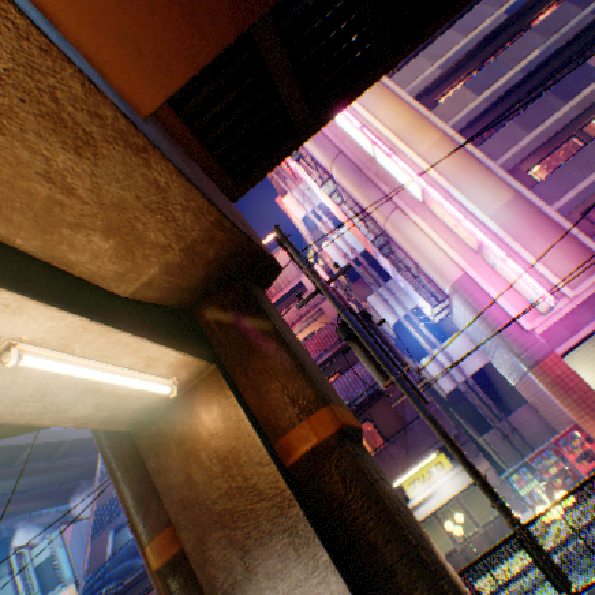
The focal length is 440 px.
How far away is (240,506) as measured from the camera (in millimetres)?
5176

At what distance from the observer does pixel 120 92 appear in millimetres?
4119

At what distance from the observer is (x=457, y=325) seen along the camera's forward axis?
22.4 m

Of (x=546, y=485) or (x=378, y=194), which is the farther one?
(x=378, y=194)

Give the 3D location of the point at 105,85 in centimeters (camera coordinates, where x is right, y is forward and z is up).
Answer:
(-158, 366, 174)

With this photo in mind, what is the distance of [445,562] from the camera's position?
18.0 feet

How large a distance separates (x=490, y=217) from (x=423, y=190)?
3.23 m

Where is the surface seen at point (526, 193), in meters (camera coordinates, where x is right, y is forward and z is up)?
(9.63, 18.46, 4.38)

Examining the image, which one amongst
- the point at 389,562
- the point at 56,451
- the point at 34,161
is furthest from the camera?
the point at 56,451

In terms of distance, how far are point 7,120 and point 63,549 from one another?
88.6 feet

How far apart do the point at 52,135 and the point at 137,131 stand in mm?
618

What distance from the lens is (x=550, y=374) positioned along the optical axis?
16.4 metres

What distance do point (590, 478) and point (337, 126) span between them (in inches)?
800

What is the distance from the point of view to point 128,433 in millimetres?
6386

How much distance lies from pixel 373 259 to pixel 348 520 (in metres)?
24.6

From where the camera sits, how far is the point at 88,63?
3659 mm

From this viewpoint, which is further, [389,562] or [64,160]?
[389,562]

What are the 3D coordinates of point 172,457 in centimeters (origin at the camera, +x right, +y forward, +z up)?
(-164, 567, -211)

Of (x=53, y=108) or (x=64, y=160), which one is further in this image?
(x=64, y=160)

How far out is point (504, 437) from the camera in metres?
20.1

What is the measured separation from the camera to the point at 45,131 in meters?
3.18

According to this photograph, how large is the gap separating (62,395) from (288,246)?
6.53 metres

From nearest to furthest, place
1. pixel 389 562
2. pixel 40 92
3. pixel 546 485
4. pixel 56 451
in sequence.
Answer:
pixel 40 92 → pixel 389 562 → pixel 546 485 → pixel 56 451
